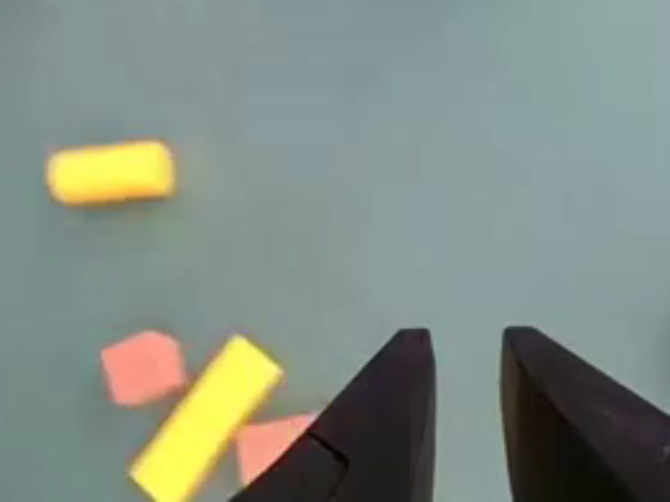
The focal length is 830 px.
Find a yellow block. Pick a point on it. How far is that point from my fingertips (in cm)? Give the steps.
Where the fingertips would meet: at (486, 374), depth ≈ 10.9 cm
Yellow block: at (233, 388), depth ≈ 42.3 cm
Forward = object depth − fingertip depth = 42.3 − 10.9 = 31.4 cm
Right of the fingertips ≈ -9.9 cm
Down from the fingertips ≈ 6.1 cm
Straight-line distance = √(forward² + right² + down²) = √(31.4² + (-9.9)² + 6.1²) = 33.5 cm
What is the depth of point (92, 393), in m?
0.45
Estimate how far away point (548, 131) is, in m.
0.44
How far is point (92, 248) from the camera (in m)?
0.47
